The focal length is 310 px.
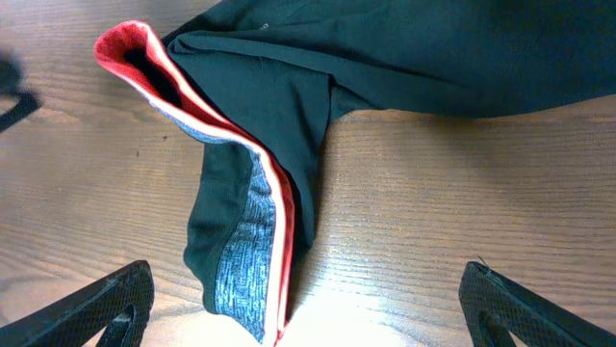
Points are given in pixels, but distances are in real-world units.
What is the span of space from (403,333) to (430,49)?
23.3 centimetres

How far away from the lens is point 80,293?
72 millimetres

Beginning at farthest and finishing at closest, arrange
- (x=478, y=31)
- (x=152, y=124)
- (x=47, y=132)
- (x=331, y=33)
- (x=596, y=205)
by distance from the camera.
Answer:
(x=47, y=132), (x=152, y=124), (x=331, y=33), (x=478, y=31), (x=596, y=205)

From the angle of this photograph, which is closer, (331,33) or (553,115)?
(553,115)

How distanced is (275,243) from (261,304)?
4.5cm

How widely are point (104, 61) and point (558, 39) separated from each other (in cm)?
34.6

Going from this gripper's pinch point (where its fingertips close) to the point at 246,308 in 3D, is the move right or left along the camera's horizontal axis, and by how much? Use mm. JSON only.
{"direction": "left", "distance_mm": 43}

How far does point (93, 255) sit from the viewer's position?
33.7 centimetres

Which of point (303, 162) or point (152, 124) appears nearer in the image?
point (303, 162)

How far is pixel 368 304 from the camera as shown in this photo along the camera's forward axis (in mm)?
254

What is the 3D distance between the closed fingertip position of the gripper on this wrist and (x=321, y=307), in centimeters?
18.7

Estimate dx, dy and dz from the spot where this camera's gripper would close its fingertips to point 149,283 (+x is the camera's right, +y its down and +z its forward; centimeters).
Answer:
(-4.5, -0.2, -0.4)

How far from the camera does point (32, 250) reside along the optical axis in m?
0.364

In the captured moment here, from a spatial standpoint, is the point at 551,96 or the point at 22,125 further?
the point at 22,125

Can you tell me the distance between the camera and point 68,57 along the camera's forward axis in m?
0.396

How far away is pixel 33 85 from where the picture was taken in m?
0.407

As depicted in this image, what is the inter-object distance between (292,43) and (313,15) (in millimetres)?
40

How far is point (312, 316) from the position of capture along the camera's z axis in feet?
0.867

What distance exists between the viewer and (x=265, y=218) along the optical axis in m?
0.244

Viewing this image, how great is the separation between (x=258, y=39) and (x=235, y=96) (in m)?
0.073

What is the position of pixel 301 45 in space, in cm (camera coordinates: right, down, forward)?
(-0.3, -11.7, 29.0)

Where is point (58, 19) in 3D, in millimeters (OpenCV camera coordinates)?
(-329, -203, 413)

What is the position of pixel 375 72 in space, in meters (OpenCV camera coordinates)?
(0.061, -0.085, 0.268)

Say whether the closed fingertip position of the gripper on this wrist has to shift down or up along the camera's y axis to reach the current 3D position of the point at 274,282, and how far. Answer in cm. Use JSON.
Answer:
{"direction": "down", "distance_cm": 4.4}

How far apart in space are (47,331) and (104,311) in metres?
0.014

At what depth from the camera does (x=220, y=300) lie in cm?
23.7

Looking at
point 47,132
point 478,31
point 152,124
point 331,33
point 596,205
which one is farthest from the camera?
point 47,132
